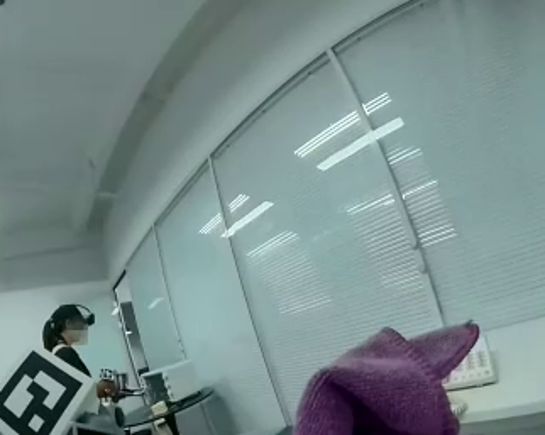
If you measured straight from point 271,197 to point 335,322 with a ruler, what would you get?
32.8 in
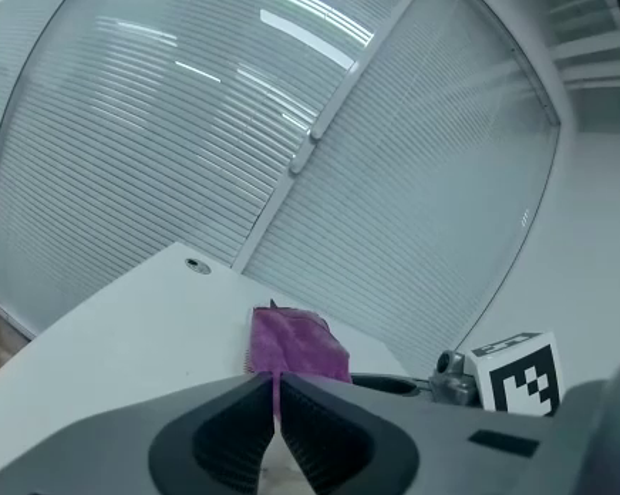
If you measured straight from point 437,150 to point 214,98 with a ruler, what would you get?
27.6 in
